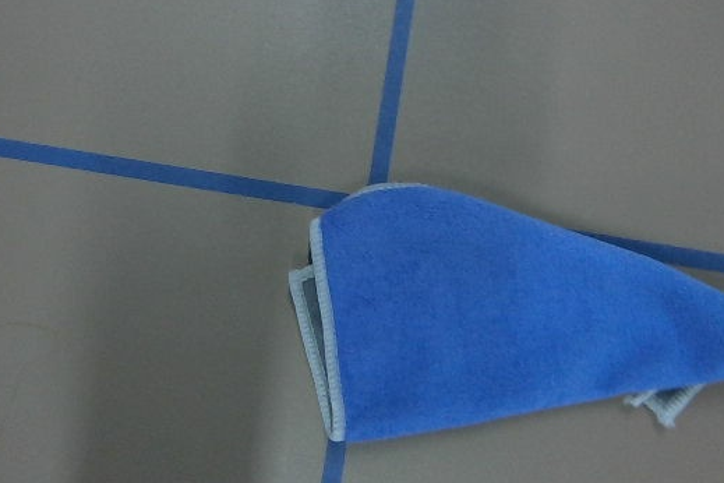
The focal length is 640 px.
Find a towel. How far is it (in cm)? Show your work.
Pixel: (454, 309)
Endpoints: (298, 317), (721, 292)
Size in the image = sqrt((721 - 298)^2 + (317 - 292)^2) = 424 px
Real size: about 21.6 cm
Distance from the camera = focal length * real size / size in the image = 640 * 21.6 / 424 = 32.6 cm
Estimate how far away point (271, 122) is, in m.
0.35
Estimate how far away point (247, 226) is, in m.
0.34
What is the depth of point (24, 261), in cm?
33.9
